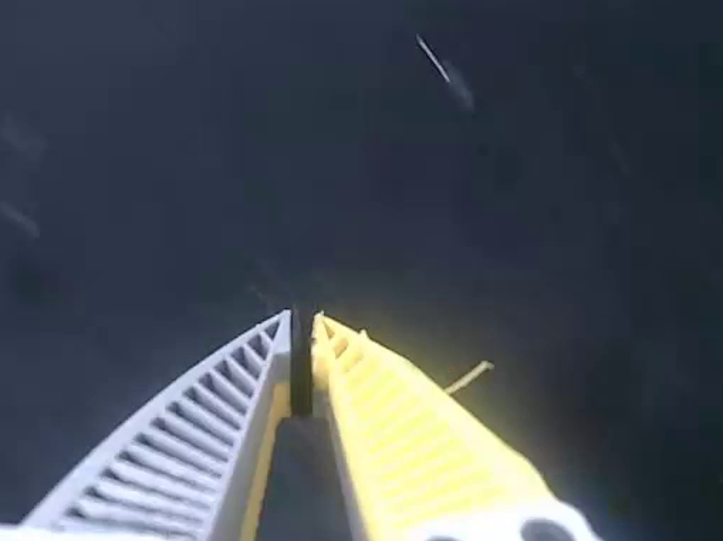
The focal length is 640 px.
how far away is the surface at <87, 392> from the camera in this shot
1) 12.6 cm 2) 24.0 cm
2) 24.0 cm
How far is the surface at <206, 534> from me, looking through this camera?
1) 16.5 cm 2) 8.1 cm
2) 8.1 cm
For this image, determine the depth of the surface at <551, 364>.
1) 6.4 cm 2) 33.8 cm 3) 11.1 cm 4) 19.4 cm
4) 19.4 cm
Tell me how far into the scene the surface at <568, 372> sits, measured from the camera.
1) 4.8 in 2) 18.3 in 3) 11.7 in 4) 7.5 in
4) 7.5 in
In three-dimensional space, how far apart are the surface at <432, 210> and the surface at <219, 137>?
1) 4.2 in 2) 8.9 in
1) 4.2 in
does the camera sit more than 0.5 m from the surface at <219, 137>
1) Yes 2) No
2) No
